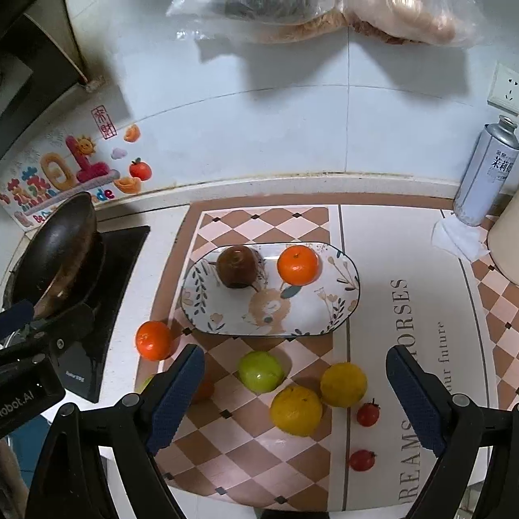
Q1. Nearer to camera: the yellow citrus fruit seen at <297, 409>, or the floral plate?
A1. The yellow citrus fruit is nearer.

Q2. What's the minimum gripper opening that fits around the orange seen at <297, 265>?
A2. Roughly 2.4 in.

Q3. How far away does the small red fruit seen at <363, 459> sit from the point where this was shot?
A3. Estimated at 9.5 in.

